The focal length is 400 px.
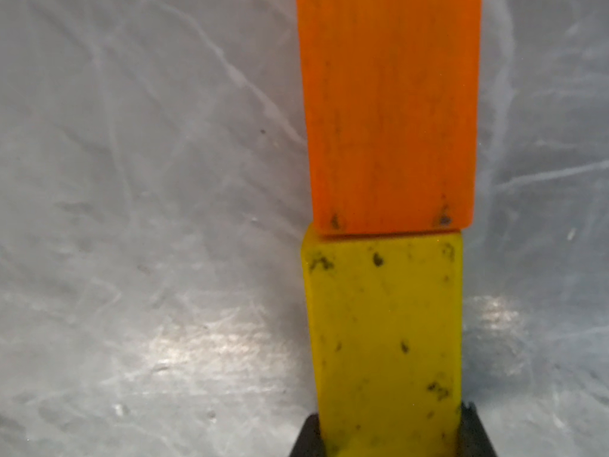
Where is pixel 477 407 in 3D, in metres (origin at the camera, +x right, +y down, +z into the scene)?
(0.044, 0.043, 0.098)

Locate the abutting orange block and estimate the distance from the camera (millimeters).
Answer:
(388, 42), 60 millimeters

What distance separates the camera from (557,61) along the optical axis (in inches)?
2.70

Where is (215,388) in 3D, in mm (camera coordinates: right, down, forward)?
(-20, 35, 105)

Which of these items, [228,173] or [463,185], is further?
[228,173]

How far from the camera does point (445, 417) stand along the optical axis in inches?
3.21

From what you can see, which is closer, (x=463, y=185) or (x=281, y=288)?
(x=463, y=185)

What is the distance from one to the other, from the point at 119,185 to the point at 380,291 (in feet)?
0.184

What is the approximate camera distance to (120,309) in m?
0.101

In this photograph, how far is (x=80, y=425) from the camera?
113mm

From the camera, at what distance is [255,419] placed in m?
0.107

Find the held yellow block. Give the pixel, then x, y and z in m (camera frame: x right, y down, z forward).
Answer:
[385,328], at (0.016, 0.018, 0.076)

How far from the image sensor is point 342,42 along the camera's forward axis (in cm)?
6.1

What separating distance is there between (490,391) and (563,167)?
5.5 centimetres

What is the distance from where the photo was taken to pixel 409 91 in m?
0.062

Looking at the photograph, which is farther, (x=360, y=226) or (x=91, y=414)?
(x=91, y=414)

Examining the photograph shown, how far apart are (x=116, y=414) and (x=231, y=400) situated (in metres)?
0.027

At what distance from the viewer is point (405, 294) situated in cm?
7.3

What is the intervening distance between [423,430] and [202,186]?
0.066 meters
